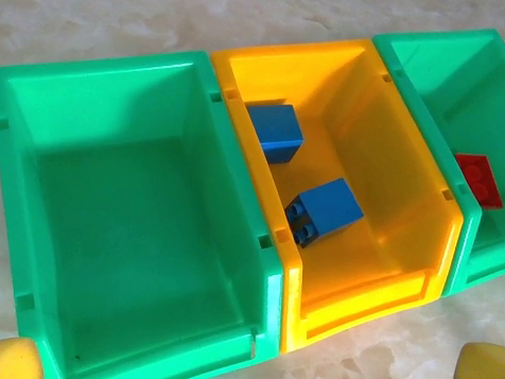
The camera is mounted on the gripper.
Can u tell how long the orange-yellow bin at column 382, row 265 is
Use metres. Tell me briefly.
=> It comes to about 0.180 metres.
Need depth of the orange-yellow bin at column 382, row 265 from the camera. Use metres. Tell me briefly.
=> Approximately 0.305 metres.
